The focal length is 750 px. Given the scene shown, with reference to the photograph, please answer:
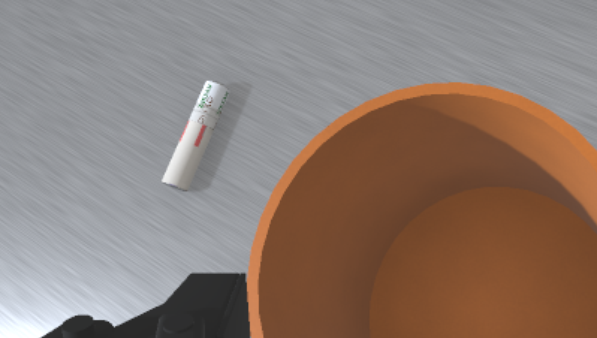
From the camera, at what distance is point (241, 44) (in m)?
0.321

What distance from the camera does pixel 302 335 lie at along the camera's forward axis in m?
0.204

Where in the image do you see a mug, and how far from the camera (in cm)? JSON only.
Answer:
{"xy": [446, 244], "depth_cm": 25.8}

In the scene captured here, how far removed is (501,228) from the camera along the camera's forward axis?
25.2cm

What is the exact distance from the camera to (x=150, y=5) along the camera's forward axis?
0.347 metres

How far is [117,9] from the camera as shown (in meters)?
0.353

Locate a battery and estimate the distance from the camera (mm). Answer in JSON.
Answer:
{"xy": [196, 136], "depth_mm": 304}
